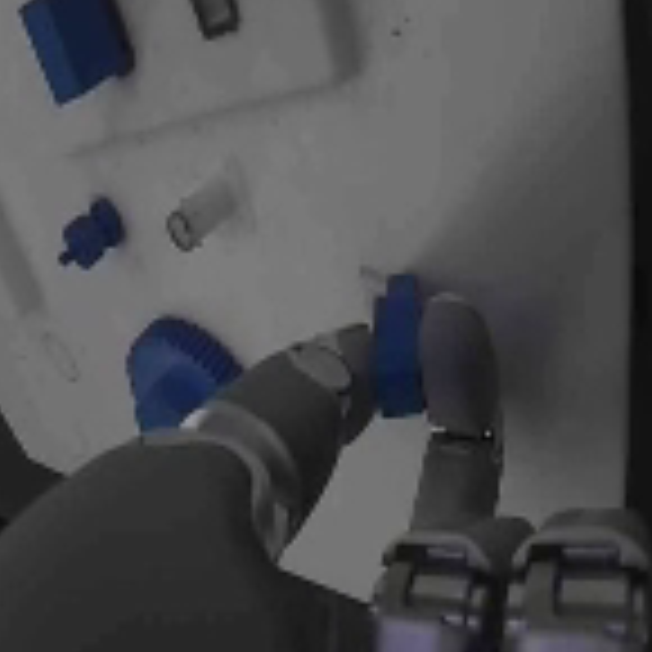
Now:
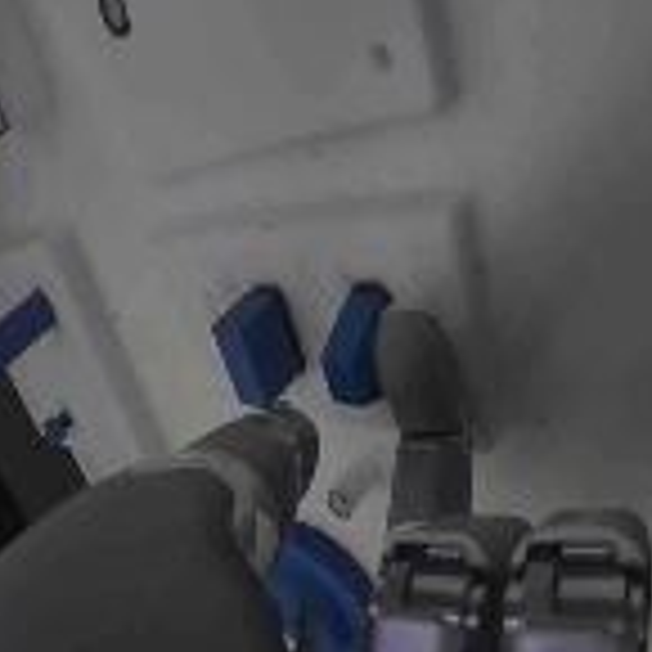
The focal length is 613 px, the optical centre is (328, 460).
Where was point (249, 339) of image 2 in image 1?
[58, 12]
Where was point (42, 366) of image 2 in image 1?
out of view
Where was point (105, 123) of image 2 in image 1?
out of view
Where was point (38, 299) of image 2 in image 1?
out of view
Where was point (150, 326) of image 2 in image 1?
out of view
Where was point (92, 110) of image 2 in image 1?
out of view
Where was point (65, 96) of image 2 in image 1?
out of view
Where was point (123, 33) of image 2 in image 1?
out of view
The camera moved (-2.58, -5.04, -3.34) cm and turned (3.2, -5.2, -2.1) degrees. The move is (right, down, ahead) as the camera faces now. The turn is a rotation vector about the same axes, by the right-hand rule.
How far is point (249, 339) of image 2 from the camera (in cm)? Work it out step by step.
In image 1: (58, 12)
Lens distortion: too large to triangulate
Depth ≈ 15.7 cm
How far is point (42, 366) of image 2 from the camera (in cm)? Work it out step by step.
In image 1: out of view, so can't triangulate
Depth ≈ 30.9 cm
